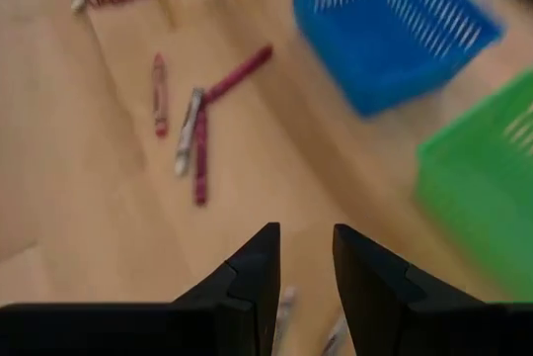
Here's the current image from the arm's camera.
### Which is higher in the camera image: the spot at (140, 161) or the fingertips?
the spot at (140, 161)

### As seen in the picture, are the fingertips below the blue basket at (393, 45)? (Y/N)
Y

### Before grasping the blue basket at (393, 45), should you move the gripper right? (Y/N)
Y

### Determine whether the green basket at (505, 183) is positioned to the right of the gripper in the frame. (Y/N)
Y

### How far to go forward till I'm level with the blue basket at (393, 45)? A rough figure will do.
0.22 m

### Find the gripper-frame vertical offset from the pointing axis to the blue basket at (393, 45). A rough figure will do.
up by 0.07 m

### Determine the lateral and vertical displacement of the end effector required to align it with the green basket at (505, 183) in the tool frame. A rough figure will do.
right by 0.15 m, then down by 0.03 m

